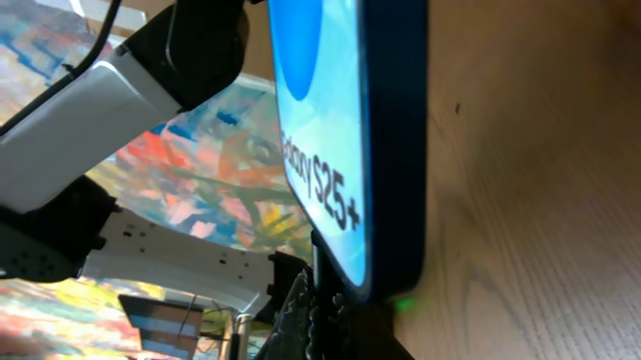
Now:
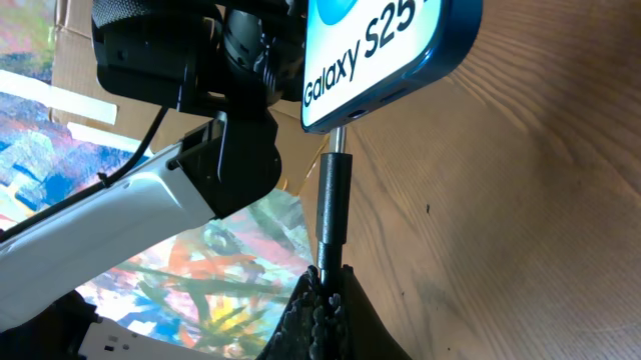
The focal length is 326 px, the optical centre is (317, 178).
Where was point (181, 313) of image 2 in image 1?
[236, 216]
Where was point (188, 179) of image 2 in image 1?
[141, 66]
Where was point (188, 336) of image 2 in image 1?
[245, 236]
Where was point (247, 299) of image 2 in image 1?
[294, 207]
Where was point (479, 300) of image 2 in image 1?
[496, 207]
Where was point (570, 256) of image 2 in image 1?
[612, 155]
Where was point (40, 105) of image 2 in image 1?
[77, 16]
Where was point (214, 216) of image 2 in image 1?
[181, 108]
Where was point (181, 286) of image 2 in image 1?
[233, 193]
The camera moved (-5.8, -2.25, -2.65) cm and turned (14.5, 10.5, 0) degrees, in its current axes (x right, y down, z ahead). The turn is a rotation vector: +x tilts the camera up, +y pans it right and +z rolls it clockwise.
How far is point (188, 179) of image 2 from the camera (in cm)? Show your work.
Same point in image 1: (141, 66)
Lens distortion: small
With the camera's turn undone = (141, 66) rotated by (-14.5, -10.5, 0) degrees = (68, 145)
Disparity in x = 68 − 188 = -120 px
Pixels from centre = 68 − 317 = -249 px
Depth = (focal length × move right − pixels from centre × move ahead) ÷ disparity = (326 × (-5.8) − (-249) × (-2.65)) ÷ (-120) = (-1890.8 − 659.85) ÷ (-120) = -2550.65 ÷ (-120) = 21.3 cm
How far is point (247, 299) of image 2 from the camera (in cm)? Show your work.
Same point in image 1: (294, 207)
Lens distortion: small
With the camera's turn undone = (294, 207) rotated by (-14.5, -10.5, 0) degrees = (229, 297)
Disparity in x = 229 − 247 = -18 px
Pixels from centre = 229 − 317 = -88 px
Depth = (focal length × move right − pixels from centre × move ahead) ÷ disparity = (326 × (-5.8) − (-88) × (-2.65)) ÷ (-18) = (-1890.8 − 233.2) ÷ (-18) = -2124 ÷ (-18) = 118.0 cm
